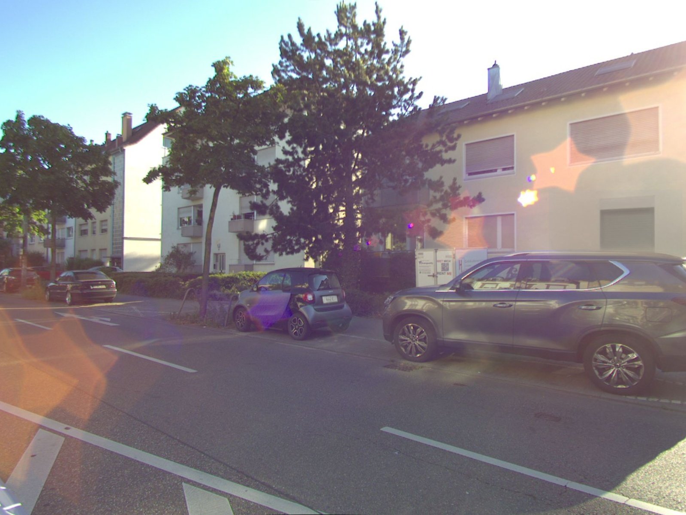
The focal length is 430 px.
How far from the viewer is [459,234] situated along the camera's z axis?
1899 centimetres

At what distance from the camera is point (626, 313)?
5564 millimetres

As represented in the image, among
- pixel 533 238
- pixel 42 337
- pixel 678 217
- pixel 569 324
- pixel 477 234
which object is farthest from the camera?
pixel 477 234

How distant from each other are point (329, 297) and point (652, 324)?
5817 millimetres

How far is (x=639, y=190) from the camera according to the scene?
49.8 ft

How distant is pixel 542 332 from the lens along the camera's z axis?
243 inches

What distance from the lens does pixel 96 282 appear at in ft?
55.1

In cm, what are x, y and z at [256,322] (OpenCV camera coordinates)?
(-207, 149, 1003)

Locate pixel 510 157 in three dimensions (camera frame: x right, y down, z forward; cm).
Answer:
(680, -397, 1792)

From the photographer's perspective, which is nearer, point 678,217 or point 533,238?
point 678,217

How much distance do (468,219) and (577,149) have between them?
467 centimetres

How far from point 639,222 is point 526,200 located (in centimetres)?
370

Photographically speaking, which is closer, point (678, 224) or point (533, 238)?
point (678, 224)

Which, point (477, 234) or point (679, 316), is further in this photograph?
point (477, 234)

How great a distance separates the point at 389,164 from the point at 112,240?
3410 centimetres

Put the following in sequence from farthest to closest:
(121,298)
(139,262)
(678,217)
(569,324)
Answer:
(139,262) → (121,298) → (678,217) → (569,324)

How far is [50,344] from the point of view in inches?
310

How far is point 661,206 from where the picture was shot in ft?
49.0

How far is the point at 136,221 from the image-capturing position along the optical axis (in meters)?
38.9

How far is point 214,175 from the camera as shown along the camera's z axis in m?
12.3

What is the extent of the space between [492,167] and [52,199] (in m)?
20.7

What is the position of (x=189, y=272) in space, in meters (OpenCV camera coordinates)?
(-11.27, 1.05, 30.68)

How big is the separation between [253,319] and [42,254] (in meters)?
55.5
